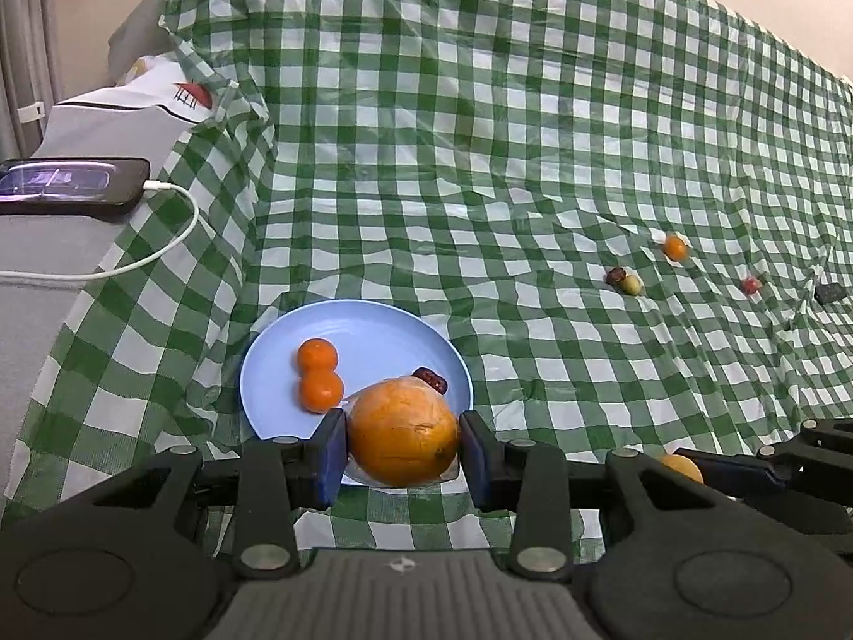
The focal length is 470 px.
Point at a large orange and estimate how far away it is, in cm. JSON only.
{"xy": [400, 427], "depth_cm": 13.3}
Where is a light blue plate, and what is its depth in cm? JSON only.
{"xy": [380, 342], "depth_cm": 45.7}
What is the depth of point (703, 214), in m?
0.741
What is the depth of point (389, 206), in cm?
64.9
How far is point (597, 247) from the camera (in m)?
0.650
